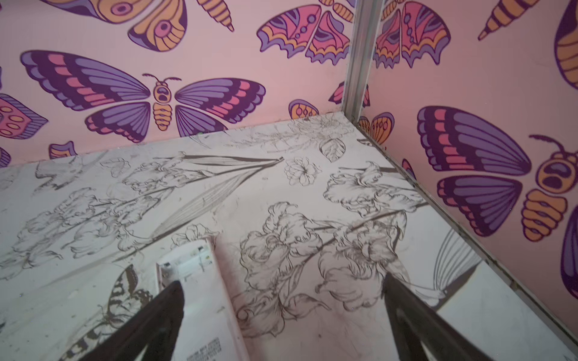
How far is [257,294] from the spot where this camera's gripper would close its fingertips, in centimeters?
11.6

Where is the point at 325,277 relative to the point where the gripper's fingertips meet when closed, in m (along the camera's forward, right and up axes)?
(0.108, 0.043, -0.044)

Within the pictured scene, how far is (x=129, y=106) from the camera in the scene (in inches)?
15.15

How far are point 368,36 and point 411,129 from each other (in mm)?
190

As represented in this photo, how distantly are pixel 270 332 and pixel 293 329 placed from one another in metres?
0.020

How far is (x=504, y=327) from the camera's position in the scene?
0.168 meters

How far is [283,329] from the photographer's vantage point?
0.569 ft

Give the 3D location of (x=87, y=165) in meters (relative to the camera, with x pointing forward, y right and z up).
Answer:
(0.353, -0.341, 0.017)

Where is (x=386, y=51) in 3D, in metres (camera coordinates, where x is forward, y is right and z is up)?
(0.369, 0.187, 0.210)

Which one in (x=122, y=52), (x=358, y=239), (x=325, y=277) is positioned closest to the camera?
(x=325, y=277)

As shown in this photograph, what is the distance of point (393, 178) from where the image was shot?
0.969 ft

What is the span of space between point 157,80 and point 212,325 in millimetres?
387

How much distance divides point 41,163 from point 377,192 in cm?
56.9

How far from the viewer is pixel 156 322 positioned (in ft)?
0.245

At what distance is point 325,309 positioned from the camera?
183 millimetres

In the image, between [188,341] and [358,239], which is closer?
[188,341]

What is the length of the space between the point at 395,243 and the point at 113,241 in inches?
12.84

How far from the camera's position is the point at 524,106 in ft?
0.663

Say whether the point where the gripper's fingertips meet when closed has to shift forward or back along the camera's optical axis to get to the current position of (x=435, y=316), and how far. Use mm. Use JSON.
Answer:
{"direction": "back", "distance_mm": 25}

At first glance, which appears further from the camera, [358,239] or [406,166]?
[406,166]

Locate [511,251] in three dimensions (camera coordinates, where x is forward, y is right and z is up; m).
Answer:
(0.236, 0.263, -0.083)

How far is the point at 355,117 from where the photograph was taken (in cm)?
48.7

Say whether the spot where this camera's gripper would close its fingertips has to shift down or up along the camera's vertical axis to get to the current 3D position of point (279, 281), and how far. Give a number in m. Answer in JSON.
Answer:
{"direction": "down", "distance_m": 0.047}

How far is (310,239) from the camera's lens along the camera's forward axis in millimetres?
233

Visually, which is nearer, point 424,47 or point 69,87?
point 424,47

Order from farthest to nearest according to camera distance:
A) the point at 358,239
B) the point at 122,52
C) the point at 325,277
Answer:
the point at 122,52
the point at 358,239
the point at 325,277

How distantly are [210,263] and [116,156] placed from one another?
306 mm
